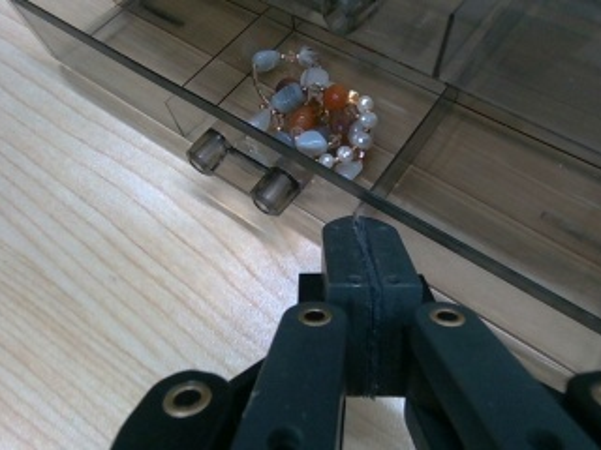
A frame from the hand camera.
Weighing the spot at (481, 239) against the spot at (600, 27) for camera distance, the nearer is the spot at (600, 27).
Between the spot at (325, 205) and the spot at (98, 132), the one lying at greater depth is the spot at (98, 132).
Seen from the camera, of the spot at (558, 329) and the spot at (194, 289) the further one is the spot at (194, 289).
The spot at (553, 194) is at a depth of 12.6 centimeters.
